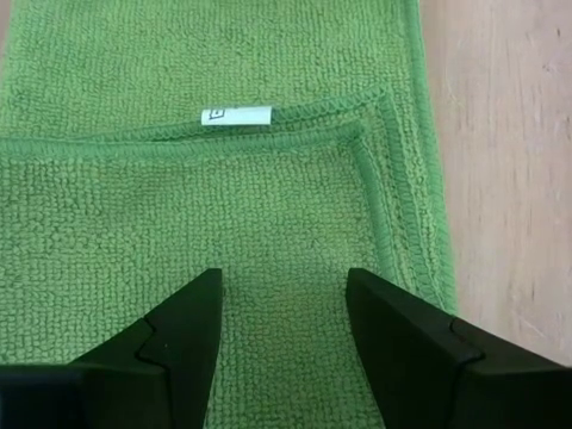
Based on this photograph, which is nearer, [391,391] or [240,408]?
[391,391]

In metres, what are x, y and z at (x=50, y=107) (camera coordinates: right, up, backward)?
(-0.081, 0.037, -0.127)

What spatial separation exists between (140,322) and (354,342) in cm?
6.5

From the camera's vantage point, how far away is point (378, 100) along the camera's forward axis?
135 millimetres

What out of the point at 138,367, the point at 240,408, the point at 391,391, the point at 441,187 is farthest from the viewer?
the point at 441,187

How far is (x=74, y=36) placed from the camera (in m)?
0.137

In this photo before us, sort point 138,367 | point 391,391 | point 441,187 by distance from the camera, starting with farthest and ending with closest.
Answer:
point 441,187 → point 391,391 → point 138,367

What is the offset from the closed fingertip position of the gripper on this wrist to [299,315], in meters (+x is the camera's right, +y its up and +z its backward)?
(0.002, -0.010, -0.003)

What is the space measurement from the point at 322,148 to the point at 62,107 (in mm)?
90

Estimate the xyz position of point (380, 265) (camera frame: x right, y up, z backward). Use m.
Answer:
(0.028, -0.015, -0.120)

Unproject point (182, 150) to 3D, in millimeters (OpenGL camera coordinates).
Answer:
(-33, 20, -122)

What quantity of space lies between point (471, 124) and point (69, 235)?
0.136 m

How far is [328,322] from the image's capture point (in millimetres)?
113

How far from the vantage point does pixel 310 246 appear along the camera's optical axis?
0.118 meters

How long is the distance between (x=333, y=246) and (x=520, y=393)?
0.233 feet

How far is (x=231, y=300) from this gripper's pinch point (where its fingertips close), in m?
0.019

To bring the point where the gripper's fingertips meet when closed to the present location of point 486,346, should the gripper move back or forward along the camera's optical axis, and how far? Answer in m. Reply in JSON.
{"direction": "back", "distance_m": 0.042}

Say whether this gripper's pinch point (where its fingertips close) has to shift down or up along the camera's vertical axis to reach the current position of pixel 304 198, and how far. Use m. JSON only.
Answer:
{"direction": "up", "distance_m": 0.024}

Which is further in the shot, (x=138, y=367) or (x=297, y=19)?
(x=297, y=19)

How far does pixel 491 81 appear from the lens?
14.3cm

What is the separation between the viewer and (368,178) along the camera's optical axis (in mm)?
125

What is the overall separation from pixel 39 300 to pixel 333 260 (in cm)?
8.7

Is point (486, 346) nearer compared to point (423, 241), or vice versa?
point (486, 346)

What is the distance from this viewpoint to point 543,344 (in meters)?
0.120

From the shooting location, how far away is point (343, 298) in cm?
11.5

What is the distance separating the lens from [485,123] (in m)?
0.139

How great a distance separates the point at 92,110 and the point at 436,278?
12.5cm
